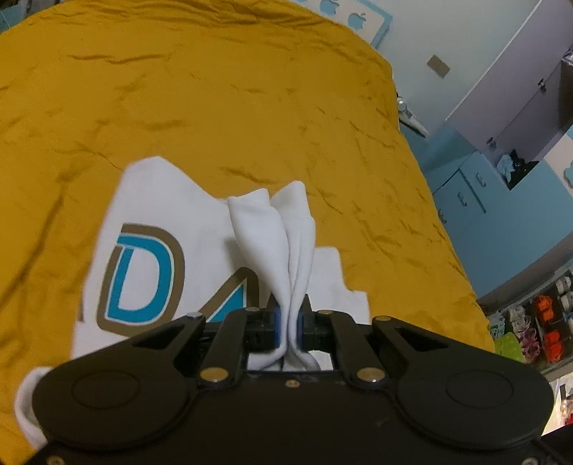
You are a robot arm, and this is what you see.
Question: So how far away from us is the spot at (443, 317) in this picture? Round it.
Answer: ~1 ft

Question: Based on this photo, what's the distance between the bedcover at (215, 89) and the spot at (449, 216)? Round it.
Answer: ~5 ft

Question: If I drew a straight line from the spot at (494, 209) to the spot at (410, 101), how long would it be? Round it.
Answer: ~3 ft

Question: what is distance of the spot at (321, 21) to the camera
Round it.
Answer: ~3 ft

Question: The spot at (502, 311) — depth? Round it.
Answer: ~4 ft

